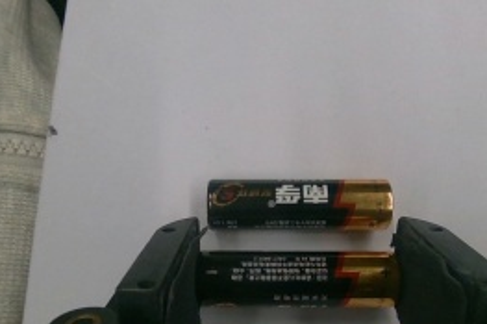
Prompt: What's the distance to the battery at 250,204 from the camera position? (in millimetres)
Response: 104mm or so.

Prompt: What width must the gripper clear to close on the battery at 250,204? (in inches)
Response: Close to 0.5in.

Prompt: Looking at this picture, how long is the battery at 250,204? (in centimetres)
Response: 4.9cm end to end.

